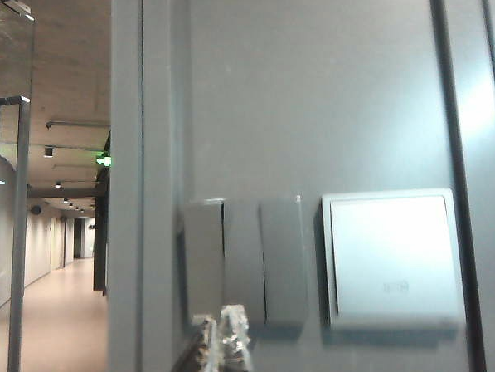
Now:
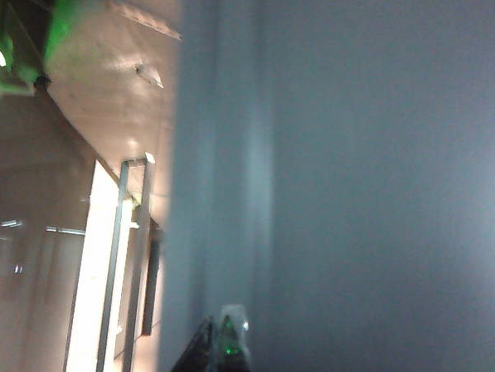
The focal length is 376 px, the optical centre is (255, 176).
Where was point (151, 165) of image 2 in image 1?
[26, 104]
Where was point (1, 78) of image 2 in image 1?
out of view
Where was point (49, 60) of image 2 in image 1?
out of view
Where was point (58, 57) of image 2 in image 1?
out of view
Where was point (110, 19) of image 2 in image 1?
out of view
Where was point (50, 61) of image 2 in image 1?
out of view
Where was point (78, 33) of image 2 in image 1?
out of view
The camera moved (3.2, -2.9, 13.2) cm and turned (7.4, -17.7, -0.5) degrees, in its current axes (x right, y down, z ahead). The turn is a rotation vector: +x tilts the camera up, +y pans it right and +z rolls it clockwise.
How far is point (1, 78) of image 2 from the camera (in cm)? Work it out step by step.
Same point in image 1: out of view, so can't triangulate
Depth by eye: about 206.8 cm
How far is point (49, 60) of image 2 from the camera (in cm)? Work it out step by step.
Same point in image 1: out of view, so can't triangulate
Depth by eye: about 221.4 cm
